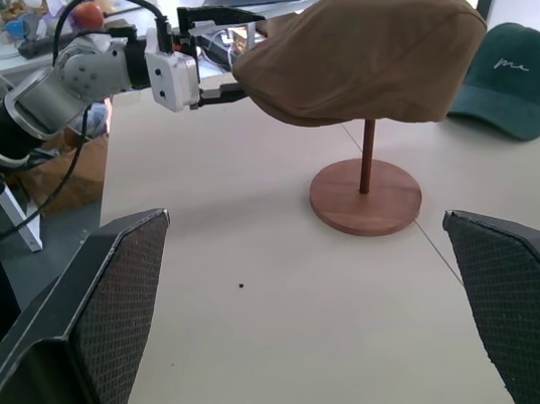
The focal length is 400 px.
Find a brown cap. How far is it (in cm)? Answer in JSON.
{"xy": [386, 47], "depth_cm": 34.0}
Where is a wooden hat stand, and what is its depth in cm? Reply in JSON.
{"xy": [366, 196], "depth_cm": 50.5}
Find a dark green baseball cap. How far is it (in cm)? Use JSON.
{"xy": [504, 80], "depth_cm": 64.9}
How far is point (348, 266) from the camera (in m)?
0.43
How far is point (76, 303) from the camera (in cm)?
6.1
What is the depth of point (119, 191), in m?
0.58
